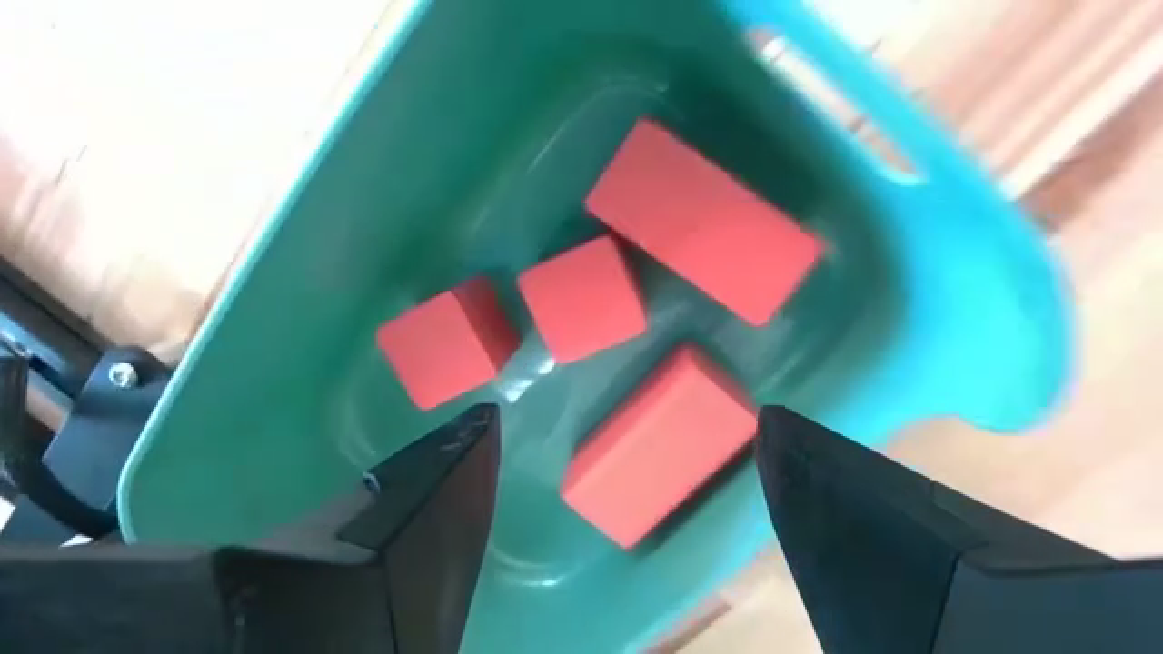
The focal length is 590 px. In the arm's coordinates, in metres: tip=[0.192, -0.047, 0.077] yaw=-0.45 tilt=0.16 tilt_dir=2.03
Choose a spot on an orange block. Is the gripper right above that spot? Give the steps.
Orange block: pixel (680, 427)
Going straight down, the gripper lands at: (651, 321)
Error right in the image: about 0.010 m
Error up in the image: about -0.025 m
Image right, in the arm's axes = (cos(yaw), sin(yaw)) = (cos(-0.45), sin(-0.45)) = (0.900, -0.435)
Image up, in the arm's axes = (-sin(yaw), cos(yaw)) = (0.435, 0.900)
Move = error right * image right + error up * image up = 0.010 * (0.900, -0.435) + (-0.025) * (0.435, 0.900) = (-0.002, -0.027) m
Target = tip + move = (0.192, -0.047) + (-0.002, -0.027) = (0.190, -0.074) m
Distance to move = sqrt((-0.002)^2 + (-0.027)^2) = 0.027 m
Lined up (within 0.02 m)? 0.027 >= 0.02, so no
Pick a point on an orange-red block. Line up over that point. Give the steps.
Orange-red block: pixel (449, 344)
Going straight down, the gripper lands at: (651, 321)
Error right in the image: about -0.060 m
Error up in the image: about -0.001 m
Image right, in the arm's axes = (cos(yaw), sin(yaw)) = (cos(-0.45), sin(-0.45)) = (0.900, -0.435)
Image up, in the arm's axes = (-sin(yaw), cos(yaw)) = (0.435, 0.900)
Move = error right * image right + error up * image up = -0.060 * (0.900, -0.435) + (-0.001) * (0.435, 0.900) = (-0.054, 0.025) m
Target = tip + move = (0.192, -0.047) + (-0.054, 0.025) = (0.138, -0.022) m
Distance to move = sqrt((-0.054)^2 + 0.025^2) = 0.060 m
Lined up already (within 0.02 m)? 0.060 >= 0.02, so no
